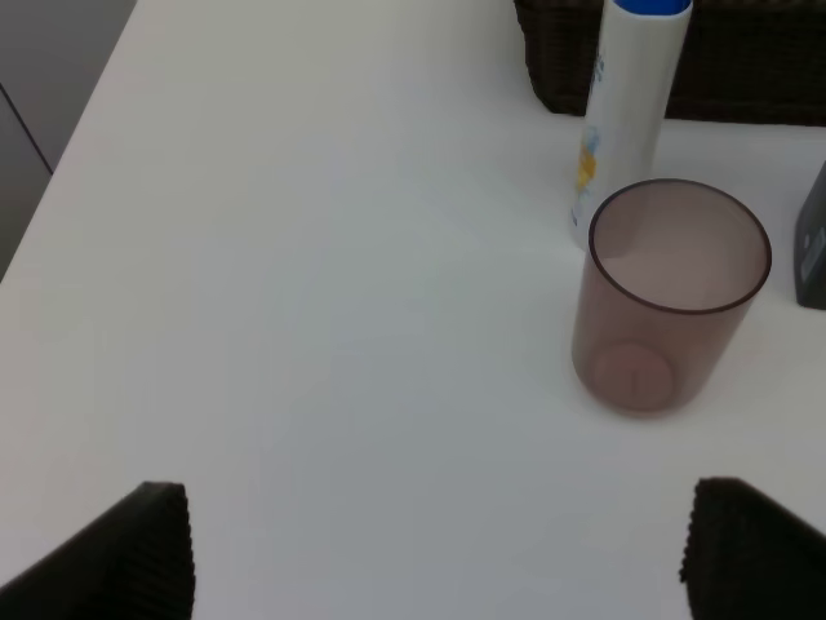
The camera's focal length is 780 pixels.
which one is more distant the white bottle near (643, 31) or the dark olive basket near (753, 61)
dark olive basket

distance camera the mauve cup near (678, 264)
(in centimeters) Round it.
37

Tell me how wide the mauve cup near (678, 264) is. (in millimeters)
68

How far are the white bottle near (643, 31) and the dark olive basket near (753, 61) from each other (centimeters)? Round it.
14

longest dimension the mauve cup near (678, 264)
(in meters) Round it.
0.11

